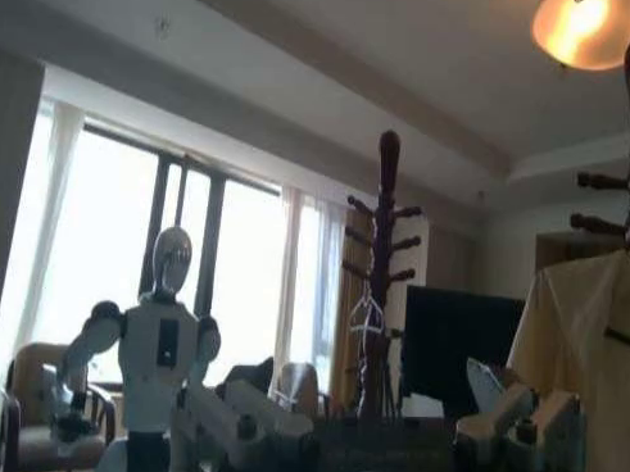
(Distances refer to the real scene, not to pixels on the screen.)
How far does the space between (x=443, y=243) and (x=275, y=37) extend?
132.45 inches

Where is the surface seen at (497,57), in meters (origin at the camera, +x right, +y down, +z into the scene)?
(1.252, -0.923, 2.753)

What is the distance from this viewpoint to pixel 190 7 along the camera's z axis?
2559 millimetres

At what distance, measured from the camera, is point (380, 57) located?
298.2cm

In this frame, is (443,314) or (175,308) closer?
(175,308)

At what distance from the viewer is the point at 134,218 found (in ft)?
14.508

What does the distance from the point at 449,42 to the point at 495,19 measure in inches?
13.23

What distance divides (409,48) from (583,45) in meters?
1.300

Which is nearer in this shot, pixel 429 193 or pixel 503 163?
pixel 503 163

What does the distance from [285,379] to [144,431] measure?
2.700 meters

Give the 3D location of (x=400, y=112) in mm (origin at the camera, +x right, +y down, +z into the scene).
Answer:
(698, -750, 3317)

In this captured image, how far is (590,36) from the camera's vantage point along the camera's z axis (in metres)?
1.626

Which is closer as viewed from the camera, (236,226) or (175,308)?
(175,308)

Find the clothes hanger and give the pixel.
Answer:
(370,313)

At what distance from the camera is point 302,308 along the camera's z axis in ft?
16.972

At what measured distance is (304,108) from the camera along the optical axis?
3.516 metres

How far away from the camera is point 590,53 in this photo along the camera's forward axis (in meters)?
1.690

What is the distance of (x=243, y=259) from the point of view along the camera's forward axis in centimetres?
500.1
